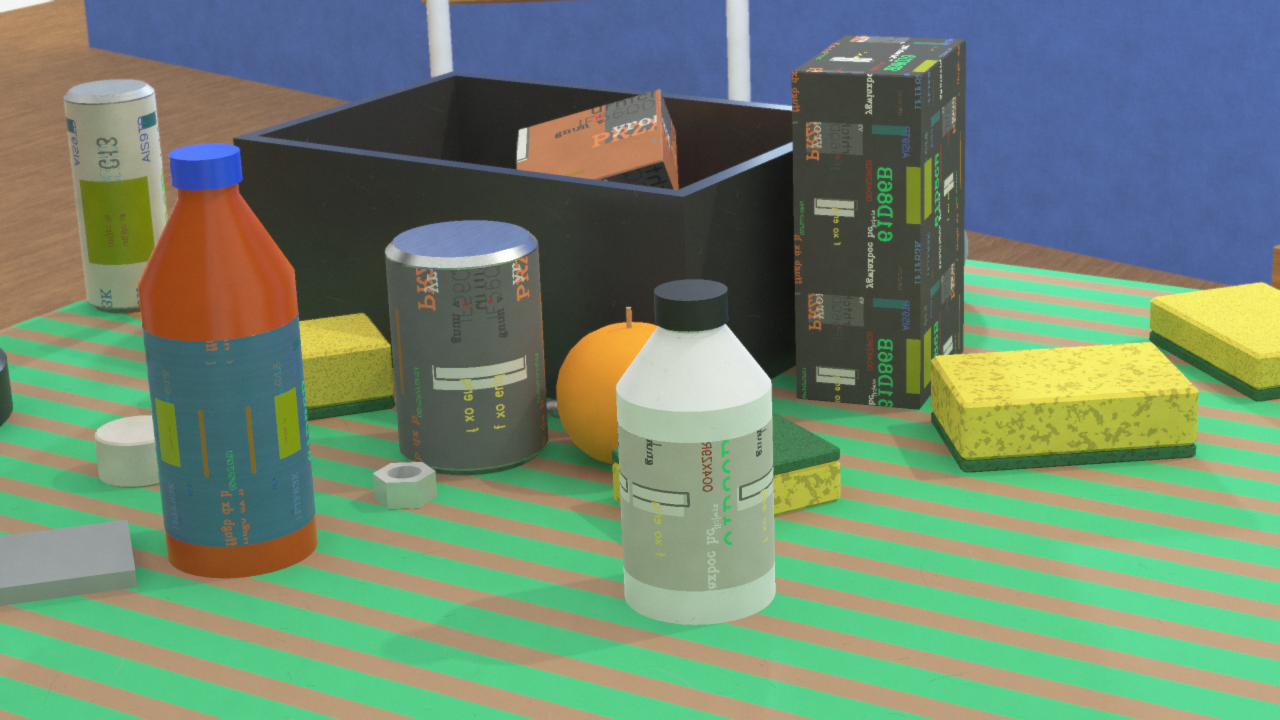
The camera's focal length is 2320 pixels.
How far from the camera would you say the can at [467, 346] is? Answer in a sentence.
The can at [467, 346] lies at roughly 110 centimetres from the camera.
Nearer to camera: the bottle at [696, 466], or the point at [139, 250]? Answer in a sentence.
Measured from the camera, the closer of the bottle at [696, 466] and the point at [139, 250] is the bottle at [696, 466].
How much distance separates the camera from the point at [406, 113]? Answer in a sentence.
Measured from the camera, the point at [406, 113] is 141 centimetres away.
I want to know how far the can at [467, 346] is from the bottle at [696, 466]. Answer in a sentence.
A string stretched from the can at [467, 346] to the bottle at [696, 466] would measure 20 centimetres.
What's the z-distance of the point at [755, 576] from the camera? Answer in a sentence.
The z-distance from the camera to the point at [755, 576] is 96 centimetres.
